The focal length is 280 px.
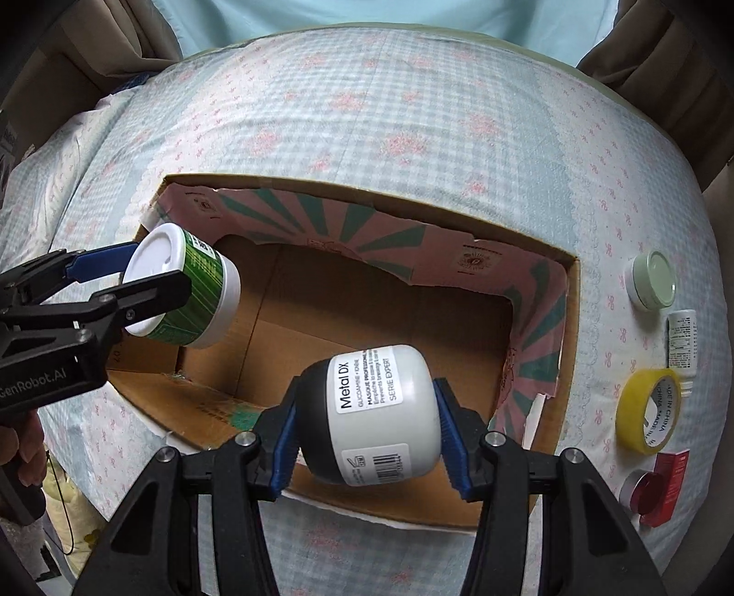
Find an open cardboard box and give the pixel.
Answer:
(567,339)

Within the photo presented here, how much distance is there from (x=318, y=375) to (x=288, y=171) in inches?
9.98

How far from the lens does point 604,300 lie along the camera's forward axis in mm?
218

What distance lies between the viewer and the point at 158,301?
98 mm

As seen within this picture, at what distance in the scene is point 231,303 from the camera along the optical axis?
152 mm

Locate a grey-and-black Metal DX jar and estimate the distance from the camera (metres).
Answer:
[381, 417], 0.083 metres

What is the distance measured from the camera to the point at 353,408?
85mm

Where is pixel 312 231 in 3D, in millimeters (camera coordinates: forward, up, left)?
(205, 63, 42)

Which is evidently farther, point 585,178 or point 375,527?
point 585,178

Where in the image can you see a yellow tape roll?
(648, 411)

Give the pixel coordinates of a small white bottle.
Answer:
(682, 346)

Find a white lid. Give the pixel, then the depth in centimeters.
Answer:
[227,309], 14.9 centimeters

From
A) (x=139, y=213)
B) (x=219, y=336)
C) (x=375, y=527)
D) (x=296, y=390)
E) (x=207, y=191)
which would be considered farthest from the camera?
(x=139, y=213)

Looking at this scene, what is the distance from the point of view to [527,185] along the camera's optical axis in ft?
0.797

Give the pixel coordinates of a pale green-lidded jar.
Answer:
(654, 280)

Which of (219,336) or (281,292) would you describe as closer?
(219,336)

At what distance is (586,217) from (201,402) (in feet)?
1.364

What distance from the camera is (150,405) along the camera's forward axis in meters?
0.140

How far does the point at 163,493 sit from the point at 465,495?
81 mm

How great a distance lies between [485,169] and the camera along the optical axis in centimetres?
24.9

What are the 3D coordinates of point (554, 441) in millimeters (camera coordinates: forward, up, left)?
(116, -69, -101)

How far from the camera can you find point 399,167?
0.256 meters

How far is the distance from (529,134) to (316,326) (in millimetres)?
341
